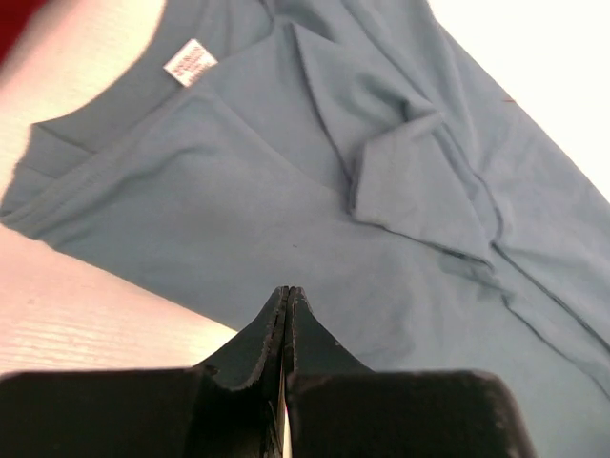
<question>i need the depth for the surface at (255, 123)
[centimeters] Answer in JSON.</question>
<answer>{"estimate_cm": 23.2}</answer>
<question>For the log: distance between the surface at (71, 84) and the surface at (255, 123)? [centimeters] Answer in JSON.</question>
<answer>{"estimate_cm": 10.2}</answer>
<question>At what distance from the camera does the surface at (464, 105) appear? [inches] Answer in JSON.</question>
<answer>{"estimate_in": 11.0}</answer>
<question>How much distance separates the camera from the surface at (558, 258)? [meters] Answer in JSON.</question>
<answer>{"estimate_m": 0.311}</answer>
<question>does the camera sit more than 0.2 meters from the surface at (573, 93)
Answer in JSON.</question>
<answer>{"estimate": true}</answer>
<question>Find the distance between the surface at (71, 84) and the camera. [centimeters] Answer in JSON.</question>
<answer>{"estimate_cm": 20.0}</answer>
